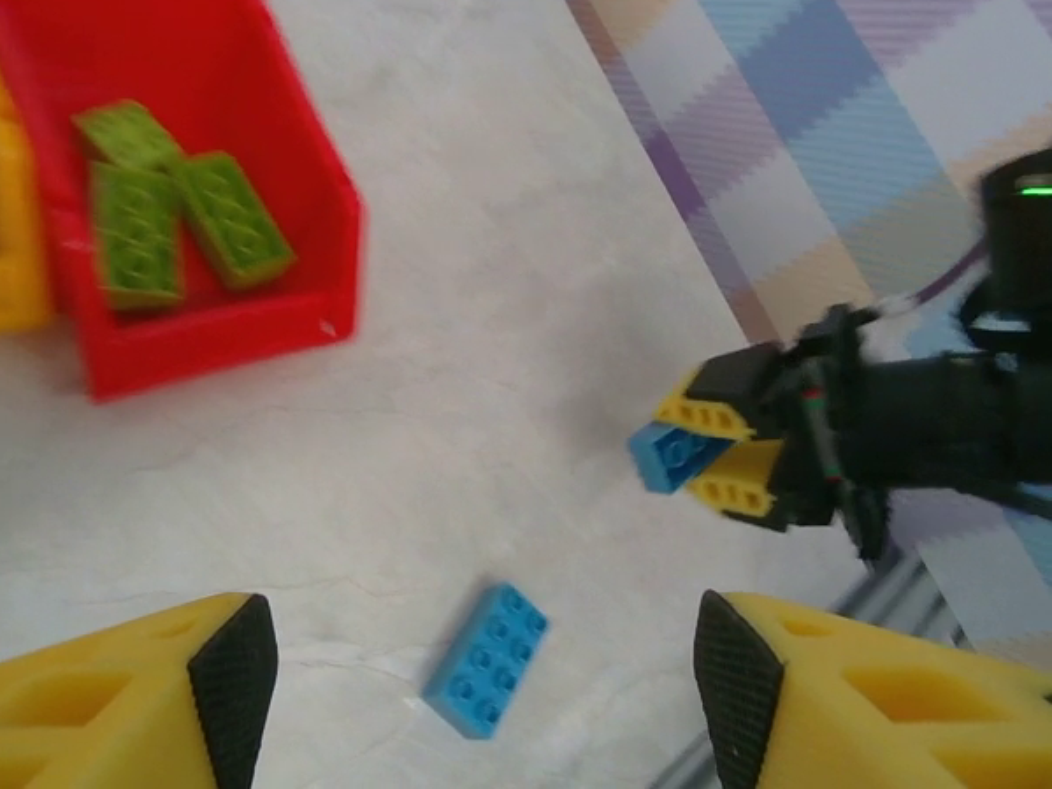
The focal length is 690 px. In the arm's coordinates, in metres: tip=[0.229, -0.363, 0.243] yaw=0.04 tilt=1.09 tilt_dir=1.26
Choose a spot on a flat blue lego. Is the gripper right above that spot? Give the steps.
Flat blue lego: at (487, 658)
Where the gripper would land: (156, 721)
Offset right in the image ≈ 0.130 m
Offset up in the image ≈ 0.029 m
Image right, in the arm's axes = (cos(yaw), sin(yaw)) = (cos(0.04), sin(0.04)) = (0.999, 0.040)
Image up, in the arm's axes = (-sin(yaw), cos(yaw)) = (-0.040, 0.999)
Move = offset right × image right + offset up × image up = 0.130 × (0.999, 0.040) + 0.029 × (-0.040, 0.999) = (0.129, 0.034) m
New position = tip + move = (0.229, -0.363) + (0.129, 0.034) = (0.358, -0.329) m
Distance to move = √(0.129² + 0.034²) = 0.133 m
Lined up (within 0.02 m)? 0.133 ≥ 0.02, so no
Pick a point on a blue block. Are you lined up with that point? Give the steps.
Blue block: at (682, 452)
Where the gripper would land: (156, 721)
Offset right in the image ≈ 0.218 m
Offset up in the image ≈ 0.128 m
Image right, in the arm's axes = (cos(yaw), sin(yaw)) = (cos(0.04), sin(0.04)) = (0.999, 0.040)
Image up, in the arm's axes = (-sin(yaw), cos(yaw)) = (-0.040, 0.999)
Move = offset right × image right + offset up × image up = 0.218 × (0.999, 0.040) + 0.128 × (-0.040, 0.999) = (0.213, 0.137) m
New position = tip + move = (0.229, -0.363) + (0.213, 0.137) = (0.442, -0.226) m
Distance to move = √(0.213² + 0.137²) = 0.253 m
Lined up (within 0.02 m)? 0.253 ≥ 0.02, so no
